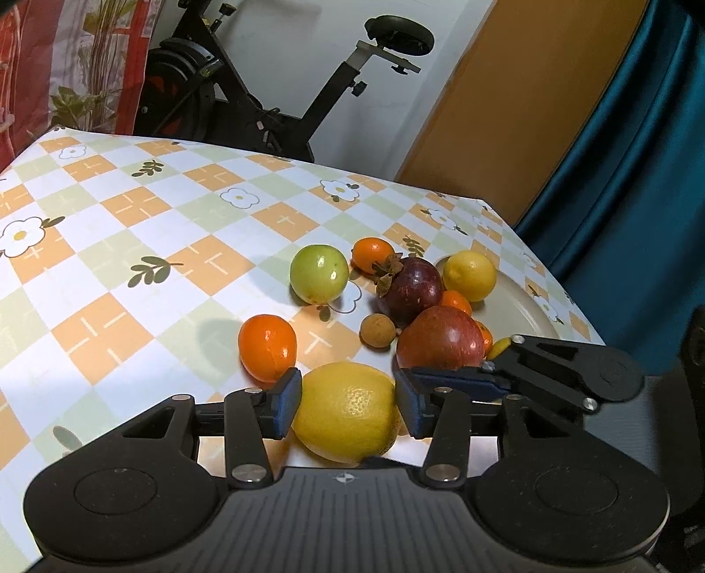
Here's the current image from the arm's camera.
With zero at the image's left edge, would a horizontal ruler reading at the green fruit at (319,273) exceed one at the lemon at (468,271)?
no

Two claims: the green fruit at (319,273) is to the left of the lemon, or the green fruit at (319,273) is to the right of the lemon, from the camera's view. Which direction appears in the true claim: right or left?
left

